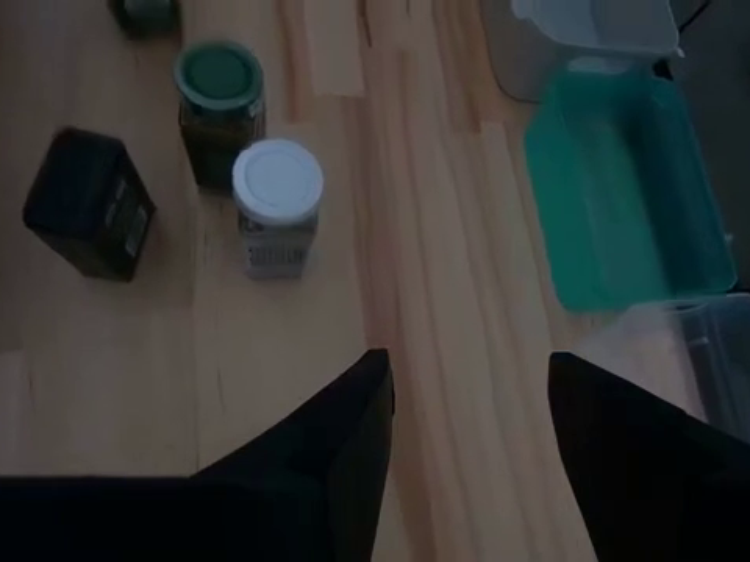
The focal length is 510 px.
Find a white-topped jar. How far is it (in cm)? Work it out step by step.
Position in the image: (275, 170)
Endpoints: (239, 209), (317, 209)
Size in the image = 317 − 239 = 78 px
Physical size ≈ 3.8 cm
Distance = focal length × physical size / size in the image = 510 × 3.8 / 78 = 24.8 cm
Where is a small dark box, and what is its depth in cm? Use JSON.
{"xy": [88, 208], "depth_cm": 25.1}
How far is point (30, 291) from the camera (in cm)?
30.4
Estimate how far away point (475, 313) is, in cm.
38.7
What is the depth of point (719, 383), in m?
0.41
